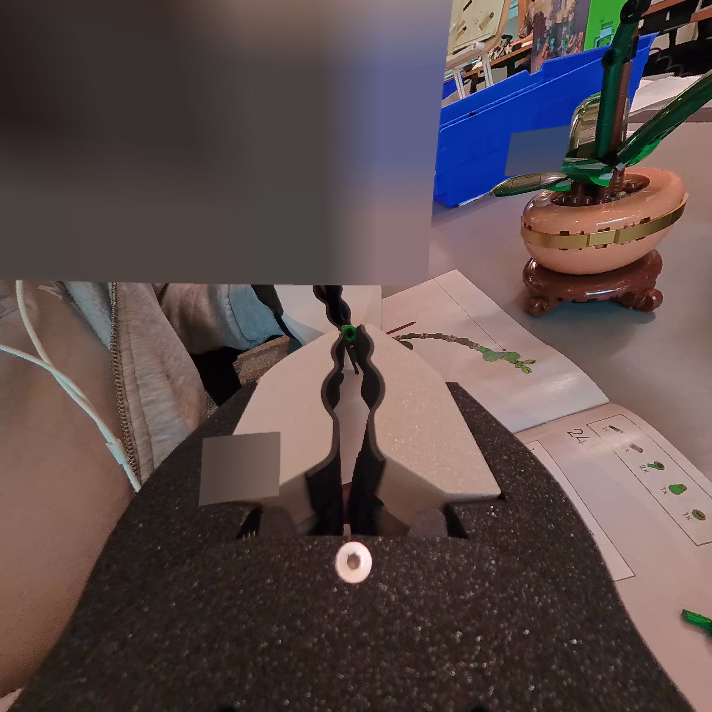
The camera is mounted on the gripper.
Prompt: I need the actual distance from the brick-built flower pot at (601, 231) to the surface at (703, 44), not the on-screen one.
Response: 107.2 inches

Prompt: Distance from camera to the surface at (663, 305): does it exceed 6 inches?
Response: yes

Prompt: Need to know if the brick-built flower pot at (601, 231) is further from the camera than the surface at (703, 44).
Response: no

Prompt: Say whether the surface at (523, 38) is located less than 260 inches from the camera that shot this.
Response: yes

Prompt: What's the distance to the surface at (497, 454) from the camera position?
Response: 2.8 inches

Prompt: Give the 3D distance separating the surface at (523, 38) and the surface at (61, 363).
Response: 189.8 inches

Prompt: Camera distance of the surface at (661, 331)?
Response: 7.1 inches

